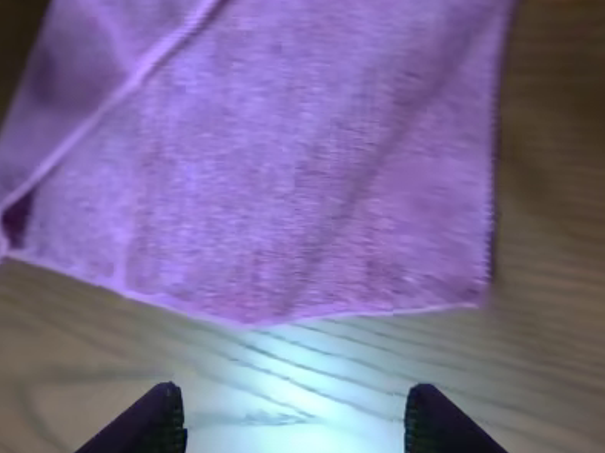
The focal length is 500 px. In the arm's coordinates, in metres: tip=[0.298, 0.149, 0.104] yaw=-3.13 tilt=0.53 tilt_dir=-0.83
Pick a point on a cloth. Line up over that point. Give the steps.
Cloth: pixel (241, 165)
Spot straight below the gripper: (393, 319)
Error right in the image ≈ -0.068 m
Error up in the image ≈ 0.064 m
Image right, in the arm's axes = (cos(yaw), sin(yaw)) = (cos(-3.13), sin(-3.13)) = (-1.000, -0.012)
Image up, in the arm's axes = (-sin(yaw), cos(yaw)) = (0.012, -1.000)
Move = error right × image right + error up × image up = -0.068 × (-1.000, -0.012) + 0.064 × (0.012, -1.000) = (0.069, -0.063) m
Target = tip + move = (0.298, 0.149) + (0.069, -0.063) = (0.367, 0.086) m
Distance to move = √(0.069² + (-0.063)²) = 0.093 m
Already lined up (within 0.02 m)? 0.093 ≥ 0.02, so no
